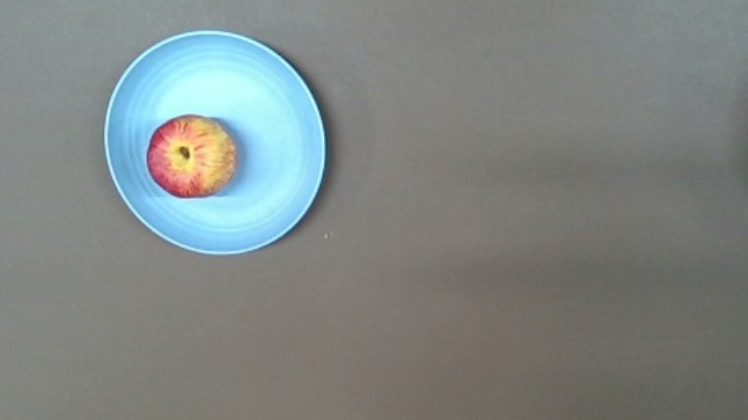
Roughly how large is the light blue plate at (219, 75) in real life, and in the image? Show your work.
True size ~ 19.8 cm
Edges: (215, 31), (215, 253)
Size in pixels = 253 - 31 = 222 px
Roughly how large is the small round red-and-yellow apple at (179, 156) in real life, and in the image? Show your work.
True size ~ 7.3 cm
Edges: (147, 156), (235, 156)
Size in pixels = 235 - 147 = 88 px
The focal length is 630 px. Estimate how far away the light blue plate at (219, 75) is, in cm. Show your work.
Distance = focal length * true size / size in pixels = 630 * 19.8 / 222 = 56.2 cm
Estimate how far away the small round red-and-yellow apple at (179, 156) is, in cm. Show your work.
Distance = focal length * true size / size in pixels = 630 * 7.3 / 88 = 52.3 cm
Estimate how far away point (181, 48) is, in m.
0.553
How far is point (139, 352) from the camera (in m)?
0.644
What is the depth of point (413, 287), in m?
0.617
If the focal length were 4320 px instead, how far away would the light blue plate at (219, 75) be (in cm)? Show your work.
Distance = focal length * true size / size in pixels = 4320 * 19.8 / 222 = 385.3 cm
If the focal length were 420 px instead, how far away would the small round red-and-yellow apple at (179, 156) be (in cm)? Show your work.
Distance = focal length * true size / size in pixels = 420 * 7.3 / 88 = 34.8 cm
